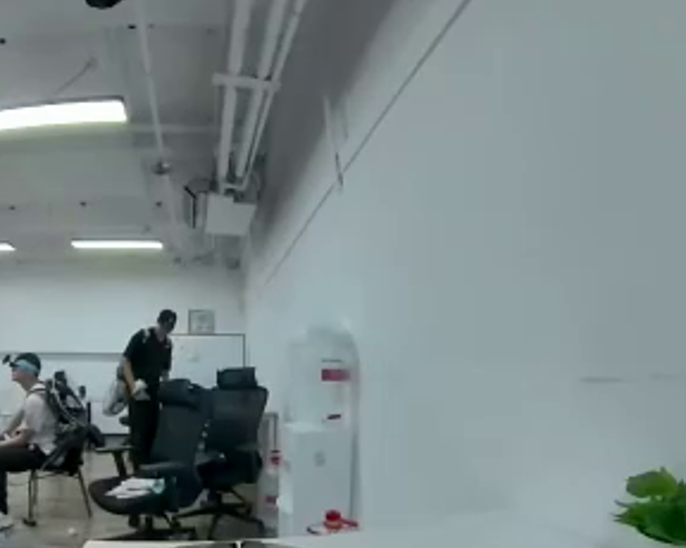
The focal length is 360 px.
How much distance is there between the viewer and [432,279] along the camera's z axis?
3.879 ft

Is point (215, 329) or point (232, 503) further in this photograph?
point (215, 329)

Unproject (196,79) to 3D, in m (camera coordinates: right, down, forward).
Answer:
(-1.112, -1.660, 2.751)

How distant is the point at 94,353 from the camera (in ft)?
12.240

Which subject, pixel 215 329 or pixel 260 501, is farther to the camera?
pixel 215 329

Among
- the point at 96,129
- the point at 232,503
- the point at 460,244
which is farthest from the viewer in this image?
the point at 96,129

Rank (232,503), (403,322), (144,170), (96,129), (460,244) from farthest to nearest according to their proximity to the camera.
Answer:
1. (144,170)
2. (96,129)
3. (232,503)
4. (403,322)
5. (460,244)

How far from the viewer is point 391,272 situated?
142.8 cm

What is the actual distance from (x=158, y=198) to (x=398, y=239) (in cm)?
358.2

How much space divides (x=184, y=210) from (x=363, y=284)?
125.86 inches

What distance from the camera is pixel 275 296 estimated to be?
3.192m

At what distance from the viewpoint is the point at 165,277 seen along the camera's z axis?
432.1 centimetres

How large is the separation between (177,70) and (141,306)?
112.41 inches

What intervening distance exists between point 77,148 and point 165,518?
11.277 ft

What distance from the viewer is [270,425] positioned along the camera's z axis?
292.7cm

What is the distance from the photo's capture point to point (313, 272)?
2308 millimetres

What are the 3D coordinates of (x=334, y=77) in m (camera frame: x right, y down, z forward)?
(-0.011, -1.170, 2.127)

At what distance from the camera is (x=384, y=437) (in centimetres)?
130.7

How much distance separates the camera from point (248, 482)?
199.9 centimetres

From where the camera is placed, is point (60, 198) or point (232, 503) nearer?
point (232, 503)

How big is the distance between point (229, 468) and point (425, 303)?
1712mm

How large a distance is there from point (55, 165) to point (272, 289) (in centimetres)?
264.6

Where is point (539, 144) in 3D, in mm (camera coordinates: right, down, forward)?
(456, -308, 831)
